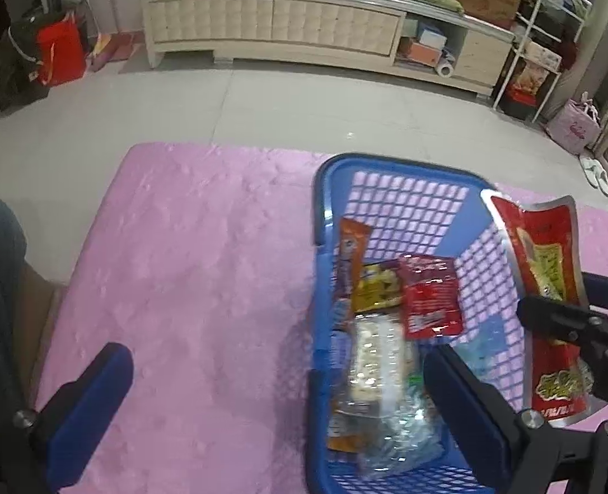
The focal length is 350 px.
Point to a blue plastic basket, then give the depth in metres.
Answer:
(405,174), 0.274 metres

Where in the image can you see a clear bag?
(383, 373)

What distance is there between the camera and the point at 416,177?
27.5cm

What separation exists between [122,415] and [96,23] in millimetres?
1941

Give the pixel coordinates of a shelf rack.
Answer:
(545, 37)

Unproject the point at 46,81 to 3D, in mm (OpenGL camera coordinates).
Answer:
(-1214, 799, -1143)

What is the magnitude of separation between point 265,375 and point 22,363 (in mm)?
499

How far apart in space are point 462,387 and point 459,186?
0.781ft

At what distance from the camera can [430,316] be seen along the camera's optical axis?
0.290 metres

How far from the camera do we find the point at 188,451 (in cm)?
23.3

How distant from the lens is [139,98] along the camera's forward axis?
3.857 feet

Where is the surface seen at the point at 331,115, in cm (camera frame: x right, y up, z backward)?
(10.7, 48.9, -120.4)

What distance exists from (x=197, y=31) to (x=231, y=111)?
46.5cm

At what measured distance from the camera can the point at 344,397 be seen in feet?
0.801

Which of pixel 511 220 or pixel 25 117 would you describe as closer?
pixel 511 220

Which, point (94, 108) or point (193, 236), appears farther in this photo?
point (94, 108)

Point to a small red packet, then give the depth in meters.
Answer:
(430, 303), 0.293 meters

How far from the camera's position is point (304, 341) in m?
0.303

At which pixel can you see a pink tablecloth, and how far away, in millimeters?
[187,261], 333 millimeters

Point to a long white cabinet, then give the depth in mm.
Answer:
(271,20), 1183 mm

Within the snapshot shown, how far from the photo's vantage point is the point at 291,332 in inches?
12.06

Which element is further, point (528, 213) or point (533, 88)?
point (533, 88)

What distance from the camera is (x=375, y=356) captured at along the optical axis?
26.2cm
